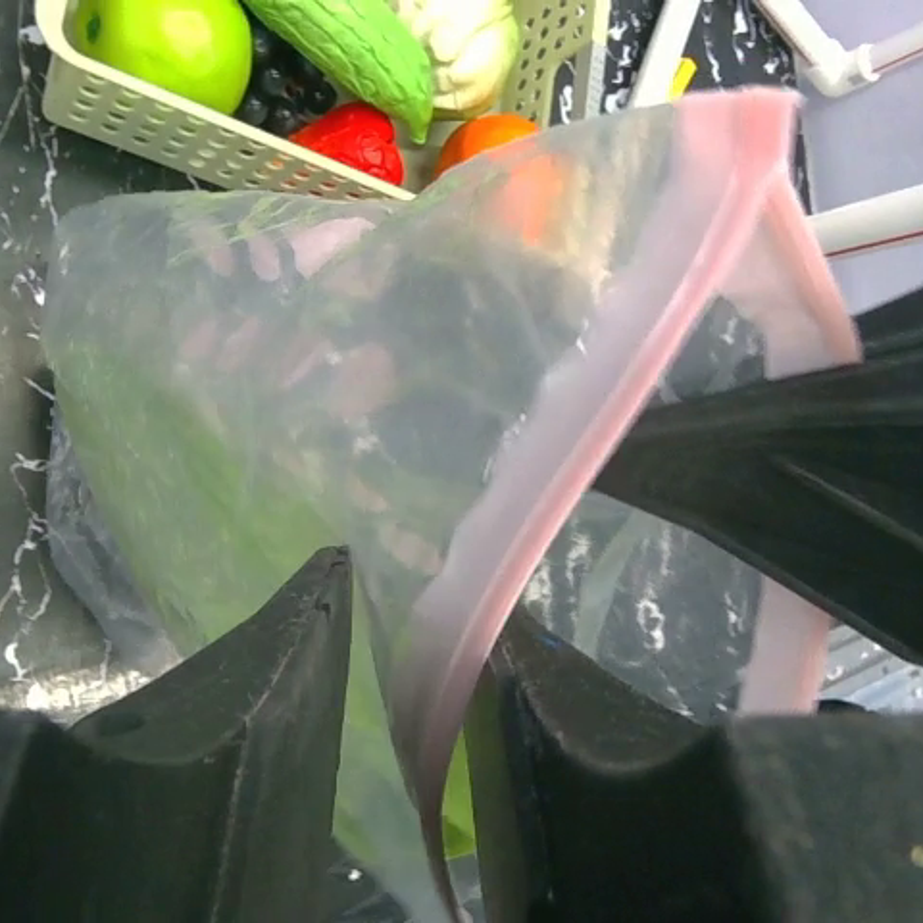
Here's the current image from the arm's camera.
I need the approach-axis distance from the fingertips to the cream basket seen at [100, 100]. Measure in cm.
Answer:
27.8 centimeters
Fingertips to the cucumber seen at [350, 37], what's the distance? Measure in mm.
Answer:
336 millimeters
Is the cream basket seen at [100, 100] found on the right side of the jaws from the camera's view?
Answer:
no
